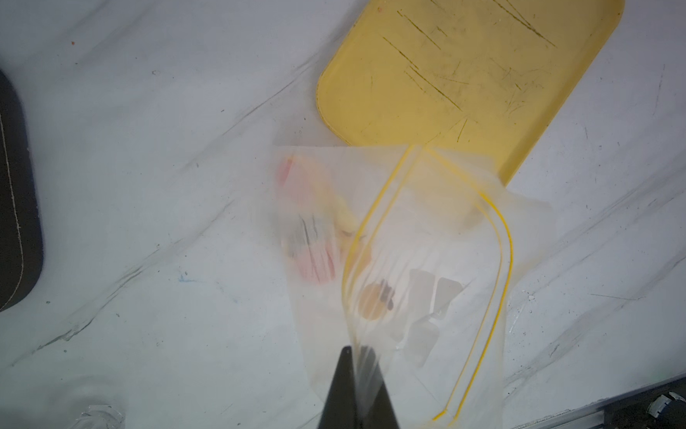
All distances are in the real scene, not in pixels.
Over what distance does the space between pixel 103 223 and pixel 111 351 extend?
0.12 meters

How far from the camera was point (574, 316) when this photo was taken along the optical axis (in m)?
0.34

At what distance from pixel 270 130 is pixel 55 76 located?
0.548 feet

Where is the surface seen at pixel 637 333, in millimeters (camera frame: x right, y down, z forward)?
(430, 162, 366)

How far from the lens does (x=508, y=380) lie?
0.34 metres

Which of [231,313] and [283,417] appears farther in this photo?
[283,417]

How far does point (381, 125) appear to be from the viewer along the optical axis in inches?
10.15

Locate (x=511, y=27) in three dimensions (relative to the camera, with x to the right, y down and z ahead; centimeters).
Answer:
(17.5, -18.2, 26.0)

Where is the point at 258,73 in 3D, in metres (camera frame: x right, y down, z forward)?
(-0.075, -0.119, 0.235)

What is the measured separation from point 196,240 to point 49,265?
121 millimetres

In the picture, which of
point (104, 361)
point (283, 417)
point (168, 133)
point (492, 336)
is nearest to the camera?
point (168, 133)

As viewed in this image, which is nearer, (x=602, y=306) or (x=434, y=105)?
(x=434, y=105)

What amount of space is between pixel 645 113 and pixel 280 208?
453 mm

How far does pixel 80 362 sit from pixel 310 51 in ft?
1.14

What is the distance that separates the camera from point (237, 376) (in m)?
0.28

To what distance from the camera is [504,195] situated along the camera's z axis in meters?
0.30

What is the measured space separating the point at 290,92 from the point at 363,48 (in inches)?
3.11

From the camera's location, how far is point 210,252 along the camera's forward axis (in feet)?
0.84

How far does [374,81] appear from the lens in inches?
9.79

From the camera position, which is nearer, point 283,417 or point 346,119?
point 346,119

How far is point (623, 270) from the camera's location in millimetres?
342

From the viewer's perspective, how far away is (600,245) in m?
0.33

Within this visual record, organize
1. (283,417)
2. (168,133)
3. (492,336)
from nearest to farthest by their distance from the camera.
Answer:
(168,133) < (283,417) < (492,336)
